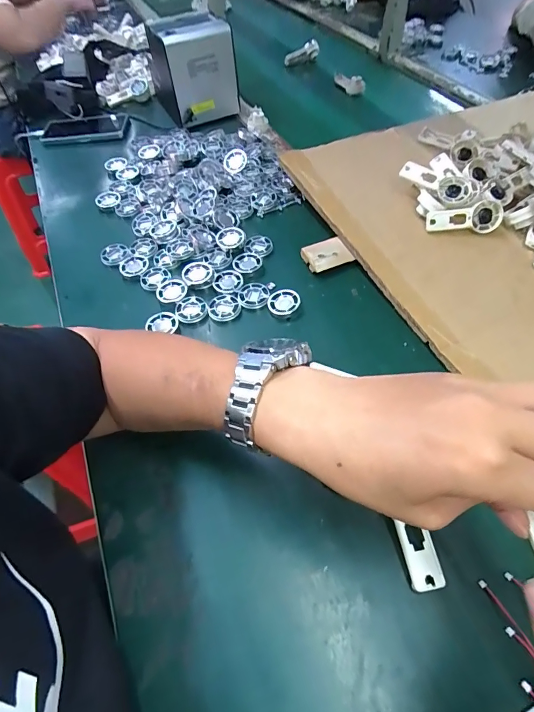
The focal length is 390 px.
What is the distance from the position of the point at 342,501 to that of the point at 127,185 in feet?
1.906

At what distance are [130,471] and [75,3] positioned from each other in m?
1.578

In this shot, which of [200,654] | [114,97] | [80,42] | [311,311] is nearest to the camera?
[200,654]

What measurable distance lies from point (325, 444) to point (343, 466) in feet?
0.046

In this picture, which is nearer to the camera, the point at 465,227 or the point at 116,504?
the point at 116,504

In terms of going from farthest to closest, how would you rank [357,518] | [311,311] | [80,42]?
[80,42] > [311,311] > [357,518]

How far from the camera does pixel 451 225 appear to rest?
51.2 centimetres

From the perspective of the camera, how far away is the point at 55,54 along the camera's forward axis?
963 millimetres

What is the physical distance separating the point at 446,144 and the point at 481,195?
0.159m

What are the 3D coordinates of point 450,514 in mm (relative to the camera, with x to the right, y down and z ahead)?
(94, 81, 202)

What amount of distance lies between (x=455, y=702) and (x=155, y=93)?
103.9 cm

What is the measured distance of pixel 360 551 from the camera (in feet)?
1.064

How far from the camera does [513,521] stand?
20.8cm

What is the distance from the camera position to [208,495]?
0.357m

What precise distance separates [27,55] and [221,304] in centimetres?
102.8

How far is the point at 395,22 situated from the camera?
97.1 cm

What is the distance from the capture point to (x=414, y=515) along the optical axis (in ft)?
0.661

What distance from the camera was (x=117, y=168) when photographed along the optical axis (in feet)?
2.284

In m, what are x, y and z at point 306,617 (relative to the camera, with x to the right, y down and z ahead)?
(0.030, 0.199, 0.301)

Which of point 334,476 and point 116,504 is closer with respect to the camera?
point 334,476

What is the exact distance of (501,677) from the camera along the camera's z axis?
273 mm

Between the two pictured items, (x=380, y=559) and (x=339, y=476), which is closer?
(x=339, y=476)

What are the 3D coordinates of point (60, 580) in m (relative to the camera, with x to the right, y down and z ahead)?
(-0.133, 0.144, 0.253)
